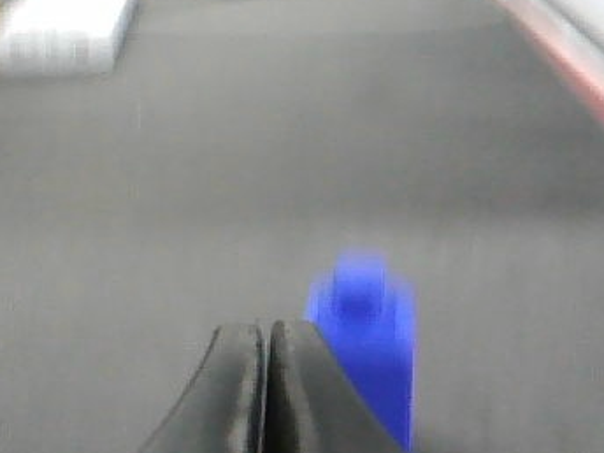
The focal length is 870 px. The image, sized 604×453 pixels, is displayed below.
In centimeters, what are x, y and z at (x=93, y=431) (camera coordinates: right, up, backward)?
(-9.9, -9.7, -41.8)

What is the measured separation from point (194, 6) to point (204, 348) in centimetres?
101.6

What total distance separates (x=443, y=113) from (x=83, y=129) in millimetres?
353

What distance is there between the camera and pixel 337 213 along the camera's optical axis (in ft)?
2.13

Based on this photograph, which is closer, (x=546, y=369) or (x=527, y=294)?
(x=546, y=369)

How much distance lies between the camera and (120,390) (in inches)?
17.59

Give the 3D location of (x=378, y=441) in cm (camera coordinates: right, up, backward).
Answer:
(0.8, -2.3, -9.4)

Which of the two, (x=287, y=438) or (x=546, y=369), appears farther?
(x=546, y=369)

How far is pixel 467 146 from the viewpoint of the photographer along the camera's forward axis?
0.77m

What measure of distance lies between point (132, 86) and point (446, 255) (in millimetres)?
509

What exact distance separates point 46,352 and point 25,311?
0.171ft

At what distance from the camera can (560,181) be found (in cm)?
69.6

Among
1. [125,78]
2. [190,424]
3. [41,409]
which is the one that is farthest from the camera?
[125,78]

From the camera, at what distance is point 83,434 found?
415 mm

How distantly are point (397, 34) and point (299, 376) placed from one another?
1.11 meters

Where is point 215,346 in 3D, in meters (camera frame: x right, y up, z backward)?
(-0.012, -0.016, -0.120)

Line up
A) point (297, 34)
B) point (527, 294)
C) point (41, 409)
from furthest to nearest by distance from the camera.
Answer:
1. point (297, 34)
2. point (527, 294)
3. point (41, 409)

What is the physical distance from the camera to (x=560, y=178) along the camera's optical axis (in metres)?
0.70

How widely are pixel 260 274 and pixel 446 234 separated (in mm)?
139

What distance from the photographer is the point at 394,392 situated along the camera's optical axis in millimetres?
355

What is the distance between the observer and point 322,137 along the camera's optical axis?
805 millimetres

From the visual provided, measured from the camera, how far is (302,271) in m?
0.56

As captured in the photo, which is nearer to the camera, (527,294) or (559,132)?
(527,294)
